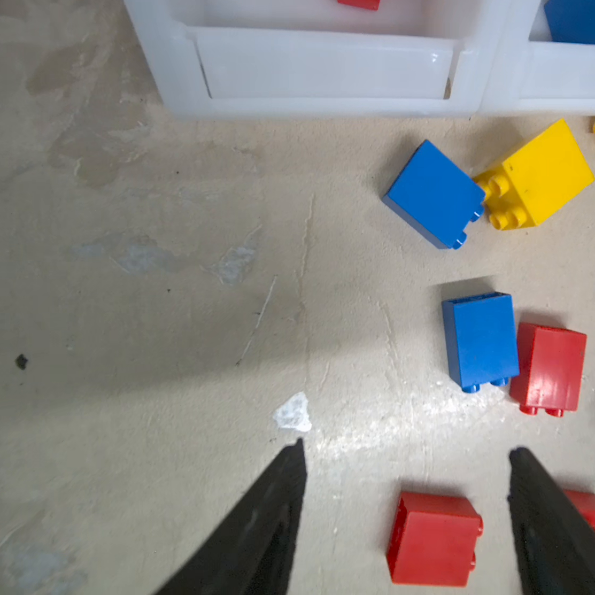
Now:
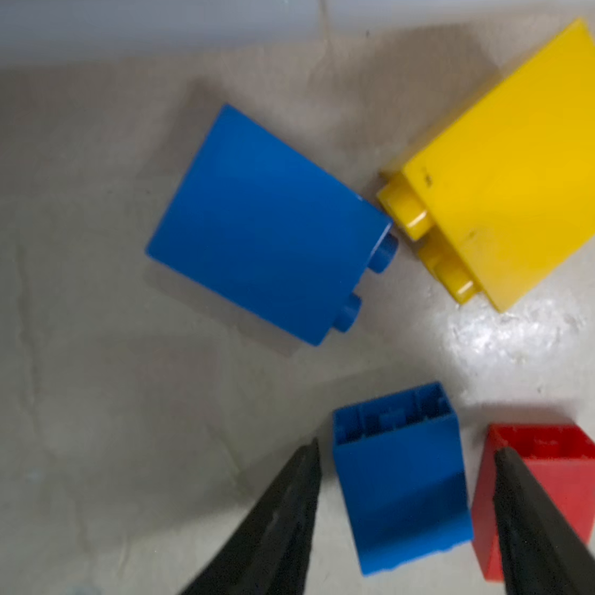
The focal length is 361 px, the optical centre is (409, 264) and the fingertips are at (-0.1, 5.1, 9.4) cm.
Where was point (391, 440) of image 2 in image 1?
[479, 305]
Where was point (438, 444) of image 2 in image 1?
[502, 311]
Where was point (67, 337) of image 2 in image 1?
[324, 242]
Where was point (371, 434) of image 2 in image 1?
[468, 301]
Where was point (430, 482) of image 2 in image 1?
[497, 335]
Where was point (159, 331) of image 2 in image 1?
[365, 245]
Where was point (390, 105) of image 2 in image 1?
[478, 149]
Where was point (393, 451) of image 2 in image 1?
[480, 311]
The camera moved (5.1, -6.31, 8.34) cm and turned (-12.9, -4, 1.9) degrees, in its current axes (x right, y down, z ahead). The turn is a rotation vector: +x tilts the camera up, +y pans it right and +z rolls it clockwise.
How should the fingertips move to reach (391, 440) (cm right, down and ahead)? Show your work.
In image 1: (479, 305)
Lens distortion: small
Corrected for the turn = (479, 305) rotated by (12.9, 4, -1.9) degrees = (506, 221)
Parallax in y = 221 - 440 = -219 px
Pixels from centre = 221 - 264 = -43 px
Depth = (focal length * move down - pixels from centre * move ahead) / parallax = (361 * (-6.31) - (-43) * 8.34) / (-219) = (-2277.91 - (-358.62)) / (-219) = -1919.29 / (-219) = 8.8 cm
Right of the camera ≈ -0.4 cm
Down from the camera ≈ 4.0 cm
Offset = (right, down, depth) - fingertips = (-0.4, 4.0, 8.8) - (-0.1, 5.1, 9.4) = (-0.3, -1.1, -0.6) cm
Between the fingers? maybe
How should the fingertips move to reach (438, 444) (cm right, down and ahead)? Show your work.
In image 1: (502, 311)
Lens distortion: small
Corrected for the turn = (502, 311) rotated by (12.9, 4, -1.9) degrees = (529, 226)
Parallax in y = 226 - 444 = -218 px
Pixels from centre = 226 - 264 = -38 px
Depth = (focal length * move down - pixels from centre * move ahead) / parallax = (361 * (-6.31) - (-38) * 8.34) / (-218) = (-2277.91 - (-316.92)) / (-218) = -1960.99 / (-218) = 9.0 cm
Right of the camera ≈ 0.7 cm
Down from the camera ≈ 4.2 cm
Offset = (right, down, depth) - fingertips = (0.7, 4.2, 9.0) - (-0.1, 5.1, 9.4) = (0.8, -0.9, -0.4) cm
Between the fingers? yes
